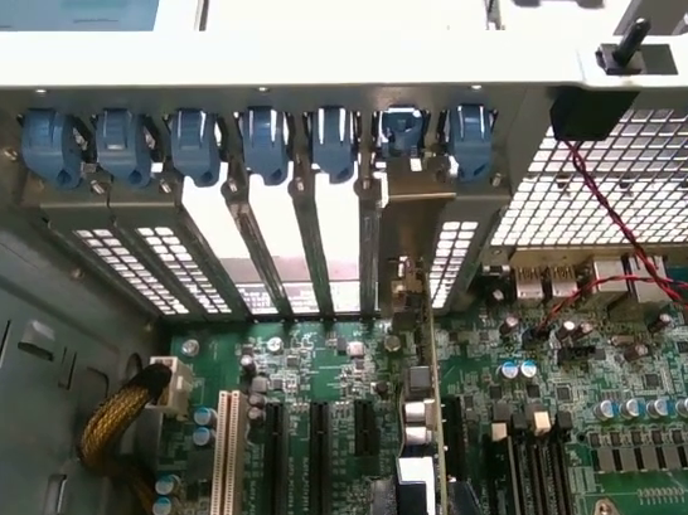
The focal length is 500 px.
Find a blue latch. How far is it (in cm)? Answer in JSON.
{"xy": [51, 151], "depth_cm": 13.7}
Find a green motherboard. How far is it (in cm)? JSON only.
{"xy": [642, 469], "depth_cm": 22.7}
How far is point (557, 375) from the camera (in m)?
0.246
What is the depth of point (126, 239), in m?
0.166
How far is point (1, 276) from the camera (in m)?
0.142
